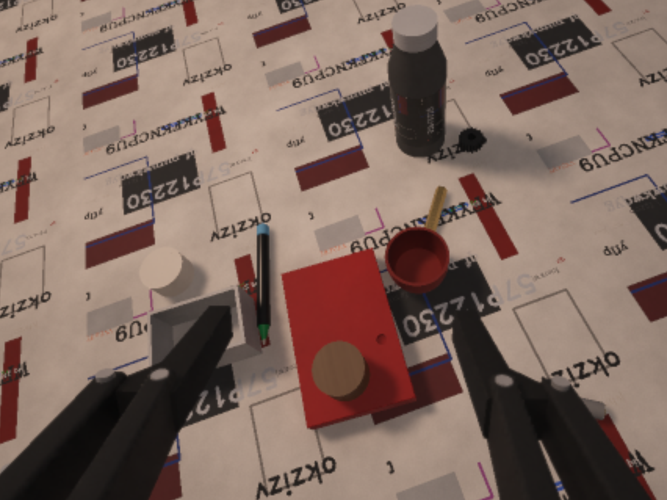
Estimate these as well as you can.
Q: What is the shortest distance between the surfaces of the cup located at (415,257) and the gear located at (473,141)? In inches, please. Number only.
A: 3.8
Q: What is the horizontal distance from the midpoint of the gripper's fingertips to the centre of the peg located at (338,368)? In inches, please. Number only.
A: 1.0
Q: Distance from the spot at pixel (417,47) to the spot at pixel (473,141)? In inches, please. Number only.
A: 4.4
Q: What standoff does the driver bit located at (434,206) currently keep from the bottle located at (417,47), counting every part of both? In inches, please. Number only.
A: 1.4
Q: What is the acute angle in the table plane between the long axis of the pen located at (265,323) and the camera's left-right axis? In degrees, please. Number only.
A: 85
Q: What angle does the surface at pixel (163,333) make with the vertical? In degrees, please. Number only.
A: 0
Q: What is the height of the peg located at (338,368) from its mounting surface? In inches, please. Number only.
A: 1.0
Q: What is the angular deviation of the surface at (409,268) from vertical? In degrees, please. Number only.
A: 90
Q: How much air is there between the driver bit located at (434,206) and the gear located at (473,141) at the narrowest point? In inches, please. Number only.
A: 1.7
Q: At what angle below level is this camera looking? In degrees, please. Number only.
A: 63
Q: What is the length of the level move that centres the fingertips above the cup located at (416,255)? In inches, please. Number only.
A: 3.4
